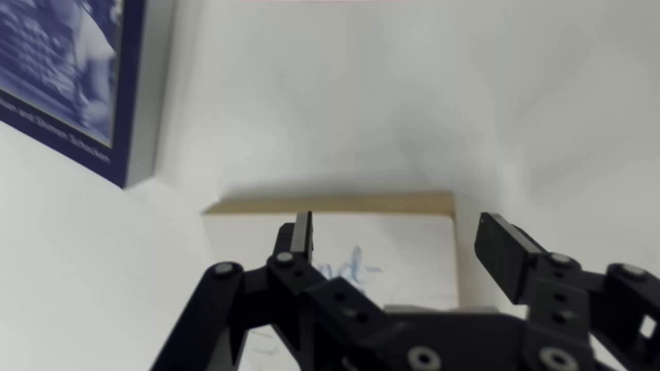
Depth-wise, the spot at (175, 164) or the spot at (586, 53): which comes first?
spot at (586, 53)

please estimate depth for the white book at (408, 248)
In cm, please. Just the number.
18.8

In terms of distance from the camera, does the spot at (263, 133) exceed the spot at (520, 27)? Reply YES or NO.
YES.

